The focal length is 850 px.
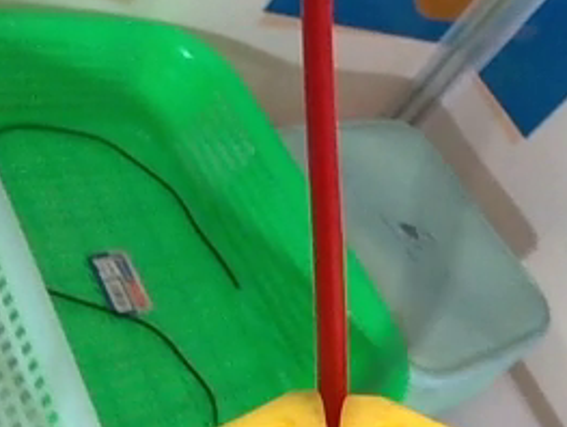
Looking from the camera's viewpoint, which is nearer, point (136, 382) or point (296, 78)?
point (136, 382)

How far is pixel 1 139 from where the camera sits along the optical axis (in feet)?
2.182

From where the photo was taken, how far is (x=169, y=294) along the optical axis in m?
0.661

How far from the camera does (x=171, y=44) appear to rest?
71.1 cm

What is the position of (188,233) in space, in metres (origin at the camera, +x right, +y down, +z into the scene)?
(-0.078, 0.016, 0.710)

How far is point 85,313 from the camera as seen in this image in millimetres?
611

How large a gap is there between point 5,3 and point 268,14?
239mm

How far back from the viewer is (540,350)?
88.7 centimetres

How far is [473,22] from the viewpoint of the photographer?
0.898 metres

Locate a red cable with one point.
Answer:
(326, 44)

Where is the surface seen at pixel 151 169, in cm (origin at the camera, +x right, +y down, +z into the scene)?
(-11.2, -3.9, 73.1)

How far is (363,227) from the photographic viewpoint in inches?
27.58

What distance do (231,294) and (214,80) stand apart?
7.08 inches

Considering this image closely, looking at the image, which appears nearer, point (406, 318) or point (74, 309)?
point (74, 309)

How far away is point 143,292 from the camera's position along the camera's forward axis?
649mm

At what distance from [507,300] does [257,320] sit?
22.4cm

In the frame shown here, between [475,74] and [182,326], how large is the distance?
1.545 feet
